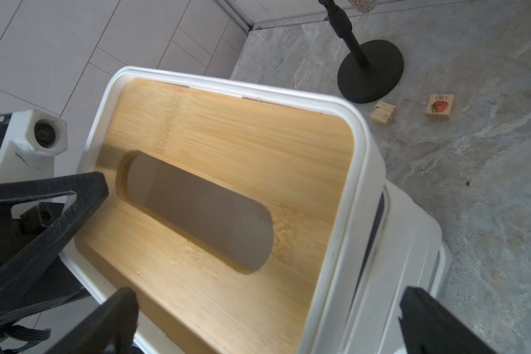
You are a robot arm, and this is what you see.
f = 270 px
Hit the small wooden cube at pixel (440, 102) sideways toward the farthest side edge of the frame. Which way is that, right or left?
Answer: left
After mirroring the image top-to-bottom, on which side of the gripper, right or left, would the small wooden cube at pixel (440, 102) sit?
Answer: right
